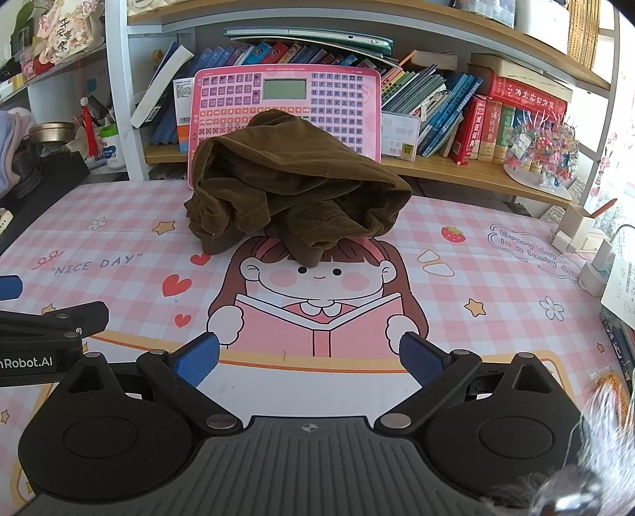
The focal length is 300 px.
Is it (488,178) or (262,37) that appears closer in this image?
(262,37)

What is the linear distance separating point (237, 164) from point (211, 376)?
0.593ft

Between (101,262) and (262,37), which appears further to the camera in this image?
(262,37)

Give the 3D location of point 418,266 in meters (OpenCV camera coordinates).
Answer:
(0.127, 0.002, 0.325)

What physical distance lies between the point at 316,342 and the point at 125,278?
22.9cm

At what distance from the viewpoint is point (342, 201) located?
31.8 cm

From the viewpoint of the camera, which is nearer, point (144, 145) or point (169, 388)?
point (169, 388)

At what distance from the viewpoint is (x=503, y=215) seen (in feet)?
1.441

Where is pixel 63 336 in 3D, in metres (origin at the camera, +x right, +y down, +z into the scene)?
(-0.096, 0.028, 0.084)

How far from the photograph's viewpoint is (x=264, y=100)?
16.41 inches

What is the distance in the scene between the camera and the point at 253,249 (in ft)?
1.115

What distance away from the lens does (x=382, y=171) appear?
28.0cm

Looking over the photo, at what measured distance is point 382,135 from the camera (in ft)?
1.520

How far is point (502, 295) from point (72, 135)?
930 mm

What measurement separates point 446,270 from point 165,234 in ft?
1.169

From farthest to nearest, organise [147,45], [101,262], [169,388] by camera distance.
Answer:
[147,45] > [101,262] > [169,388]

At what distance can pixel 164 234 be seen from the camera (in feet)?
1.182

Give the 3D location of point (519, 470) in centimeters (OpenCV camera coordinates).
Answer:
(3.9, 3.8, 3.4)

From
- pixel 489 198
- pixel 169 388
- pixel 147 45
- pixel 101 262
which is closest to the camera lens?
pixel 169 388

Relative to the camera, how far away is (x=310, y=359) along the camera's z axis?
23.3 centimetres

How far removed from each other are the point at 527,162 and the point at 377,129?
1.028 feet

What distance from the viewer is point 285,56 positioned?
421 millimetres

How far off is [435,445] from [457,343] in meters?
0.231
